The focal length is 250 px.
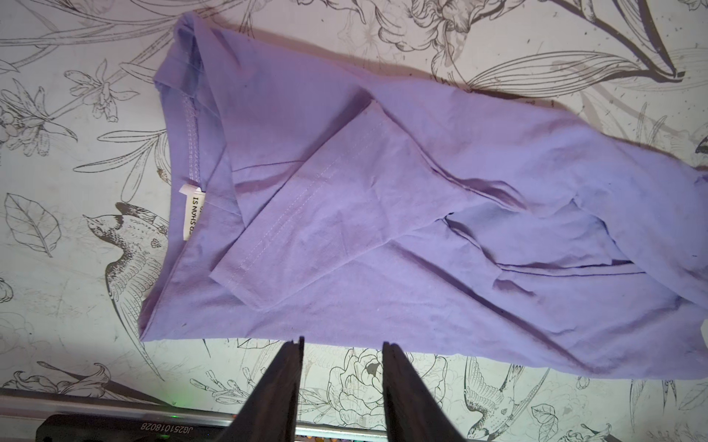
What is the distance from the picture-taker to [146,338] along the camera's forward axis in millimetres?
220

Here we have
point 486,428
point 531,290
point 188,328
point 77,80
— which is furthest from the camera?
point 486,428

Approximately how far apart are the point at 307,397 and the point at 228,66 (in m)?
0.294

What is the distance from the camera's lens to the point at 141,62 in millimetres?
180

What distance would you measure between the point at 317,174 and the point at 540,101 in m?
0.215

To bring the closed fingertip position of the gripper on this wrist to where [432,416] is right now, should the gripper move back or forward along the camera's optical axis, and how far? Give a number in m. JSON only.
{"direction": "back", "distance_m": 0.032}

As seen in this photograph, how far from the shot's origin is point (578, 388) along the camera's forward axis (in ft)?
1.022

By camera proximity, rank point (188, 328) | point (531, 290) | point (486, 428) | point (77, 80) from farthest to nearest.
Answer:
point (486, 428) > point (531, 290) > point (188, 328) > point (77, 80)

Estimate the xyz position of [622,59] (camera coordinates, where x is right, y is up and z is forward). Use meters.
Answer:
(0.262, 0.138, 0.232)

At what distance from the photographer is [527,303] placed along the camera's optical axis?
0.270m

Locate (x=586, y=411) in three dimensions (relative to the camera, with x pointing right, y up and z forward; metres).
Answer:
(0.317, -0.238, 0.323)

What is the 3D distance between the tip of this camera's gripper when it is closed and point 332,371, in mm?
188

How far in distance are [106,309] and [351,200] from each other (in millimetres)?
226

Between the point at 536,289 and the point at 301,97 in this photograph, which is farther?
the point at 536,289

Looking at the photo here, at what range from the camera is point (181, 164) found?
0.197m

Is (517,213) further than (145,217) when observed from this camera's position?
Yes

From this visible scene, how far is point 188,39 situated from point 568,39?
31.6cm

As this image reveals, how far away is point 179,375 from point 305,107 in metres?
0.255

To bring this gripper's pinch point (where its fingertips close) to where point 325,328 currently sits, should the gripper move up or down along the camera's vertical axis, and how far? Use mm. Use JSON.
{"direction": "down", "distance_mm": 52}

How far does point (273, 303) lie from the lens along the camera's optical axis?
0.751 feet

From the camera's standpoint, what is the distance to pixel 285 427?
0.063 meters

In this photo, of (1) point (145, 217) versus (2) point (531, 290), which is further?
(2) point (531, 290)

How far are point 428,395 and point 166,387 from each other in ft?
0.884

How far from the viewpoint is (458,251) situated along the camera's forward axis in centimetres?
24.3

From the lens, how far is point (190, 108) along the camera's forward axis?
7.49 inches

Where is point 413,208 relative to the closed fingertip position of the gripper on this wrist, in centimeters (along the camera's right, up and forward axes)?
(6.2, 5.7, 12.5)

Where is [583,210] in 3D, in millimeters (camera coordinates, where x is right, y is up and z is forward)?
(247, 6, 254)
